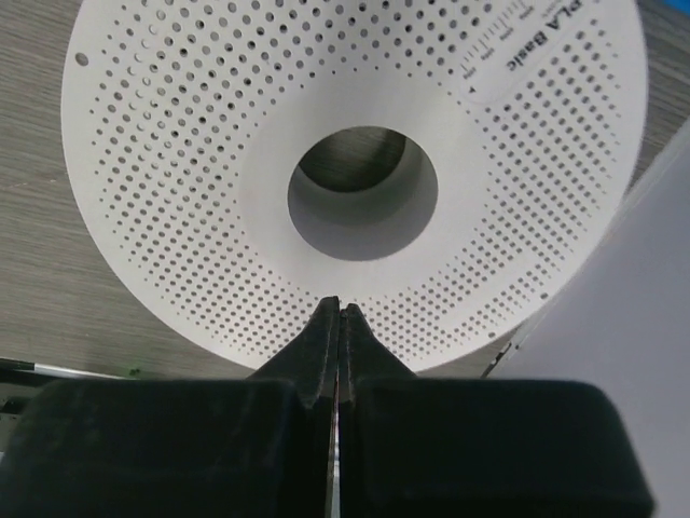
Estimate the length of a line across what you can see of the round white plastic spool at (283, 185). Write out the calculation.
Real size ≈ 19.6 cm
Edge pixels: (72, 185), (626, 185)
Size in the image = 626 − 72 = 554 px
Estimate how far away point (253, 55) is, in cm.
12.2
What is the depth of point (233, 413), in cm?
3.3
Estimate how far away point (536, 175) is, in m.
0.15
